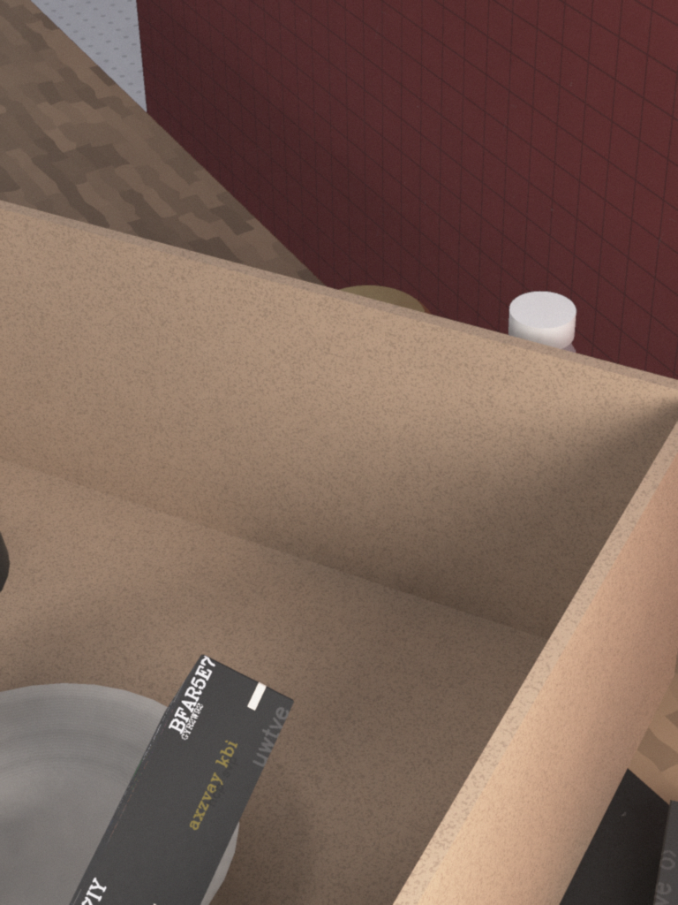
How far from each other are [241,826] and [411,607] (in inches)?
6.25

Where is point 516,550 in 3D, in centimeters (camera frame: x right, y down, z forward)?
(8.4, 4.6, 84.4)

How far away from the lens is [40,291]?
895 millimetres

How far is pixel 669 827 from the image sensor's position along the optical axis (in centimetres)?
73.9

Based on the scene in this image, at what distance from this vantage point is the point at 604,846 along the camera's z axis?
77.2cm

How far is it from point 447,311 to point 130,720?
646 millimetres

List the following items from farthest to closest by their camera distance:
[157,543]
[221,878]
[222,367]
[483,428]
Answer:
[157,543] → [222,367] → [483,428] → [221,878]

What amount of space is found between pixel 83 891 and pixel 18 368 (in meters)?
0.383

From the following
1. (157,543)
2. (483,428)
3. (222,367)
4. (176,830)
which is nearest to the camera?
(176,830)

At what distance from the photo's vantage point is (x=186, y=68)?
5.578 feet

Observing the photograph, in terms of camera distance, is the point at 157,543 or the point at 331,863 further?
the point at 157,543

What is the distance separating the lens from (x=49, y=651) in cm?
86.9

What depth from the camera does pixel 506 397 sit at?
0.793 m

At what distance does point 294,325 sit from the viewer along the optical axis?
0.828 m

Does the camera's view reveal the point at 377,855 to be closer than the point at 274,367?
Yes

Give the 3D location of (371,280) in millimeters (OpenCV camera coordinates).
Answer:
(27, -144, 1489)

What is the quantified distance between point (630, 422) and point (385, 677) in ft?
0.587

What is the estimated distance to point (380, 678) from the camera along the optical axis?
0.851m

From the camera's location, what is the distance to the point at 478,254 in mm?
1311

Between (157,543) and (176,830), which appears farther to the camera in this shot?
(157,543)

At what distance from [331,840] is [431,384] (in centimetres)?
20.8

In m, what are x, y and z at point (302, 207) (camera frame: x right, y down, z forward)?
(-0.032, -0.216, 1.565)

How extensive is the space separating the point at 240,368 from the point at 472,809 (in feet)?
1.111
